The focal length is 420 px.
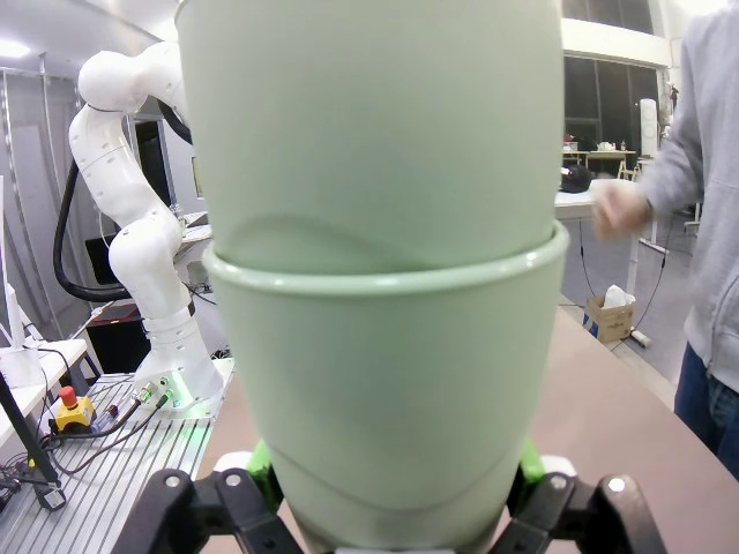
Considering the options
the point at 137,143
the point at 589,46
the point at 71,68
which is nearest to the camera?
the point at 71,68

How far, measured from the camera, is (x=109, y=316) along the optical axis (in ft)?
7.080

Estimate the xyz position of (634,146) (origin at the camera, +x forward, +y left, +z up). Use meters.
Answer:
(5.497, -4.312, 2.339)

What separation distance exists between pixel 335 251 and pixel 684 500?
45.6cm

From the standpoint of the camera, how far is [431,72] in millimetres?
49

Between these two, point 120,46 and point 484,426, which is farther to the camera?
point 120,46

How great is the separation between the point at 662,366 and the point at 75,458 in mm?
2613

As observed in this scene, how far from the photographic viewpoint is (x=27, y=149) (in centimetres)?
275.4

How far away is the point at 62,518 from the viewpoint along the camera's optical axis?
0.498 metres

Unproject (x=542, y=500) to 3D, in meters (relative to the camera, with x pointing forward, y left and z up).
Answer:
(0.086, -0.042, -0.051)

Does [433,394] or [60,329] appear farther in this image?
[60,329]

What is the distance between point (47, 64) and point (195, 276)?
3.068m

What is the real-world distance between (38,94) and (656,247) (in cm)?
650.8

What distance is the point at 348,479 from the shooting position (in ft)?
0.256

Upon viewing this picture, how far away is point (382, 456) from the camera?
7.3cm

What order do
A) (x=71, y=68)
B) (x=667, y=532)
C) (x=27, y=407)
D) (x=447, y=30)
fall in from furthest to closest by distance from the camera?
(x=71, y=68) → (x=27, y=407) → (x=667, y=532) → (x=447, y=30)

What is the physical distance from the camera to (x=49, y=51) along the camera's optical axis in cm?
262.7

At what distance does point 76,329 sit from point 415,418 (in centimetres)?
460.4

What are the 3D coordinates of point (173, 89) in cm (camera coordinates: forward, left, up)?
(58.2, 32.8, 33.5)

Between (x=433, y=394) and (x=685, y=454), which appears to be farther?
(x=685, y=454)

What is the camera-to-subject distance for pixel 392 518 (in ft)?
0.267

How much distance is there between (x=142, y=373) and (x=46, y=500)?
1.184 feet

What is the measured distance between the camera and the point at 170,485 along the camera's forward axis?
8.5 centimetres
